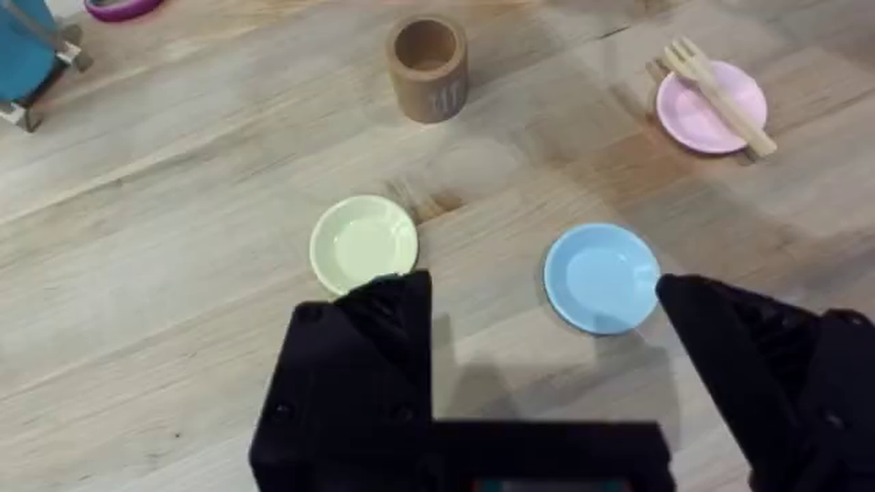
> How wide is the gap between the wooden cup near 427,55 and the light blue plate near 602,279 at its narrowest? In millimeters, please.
roughly 125mm
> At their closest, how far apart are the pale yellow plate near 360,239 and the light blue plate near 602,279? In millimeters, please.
roughly 92mm
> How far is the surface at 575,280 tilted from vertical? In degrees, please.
roughly 88 degrees
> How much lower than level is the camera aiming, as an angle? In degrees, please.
roughly 73 degrees
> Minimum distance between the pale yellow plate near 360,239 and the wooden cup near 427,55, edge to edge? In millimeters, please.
roughly 69mm
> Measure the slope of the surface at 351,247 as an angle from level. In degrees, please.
roughly 1 degree
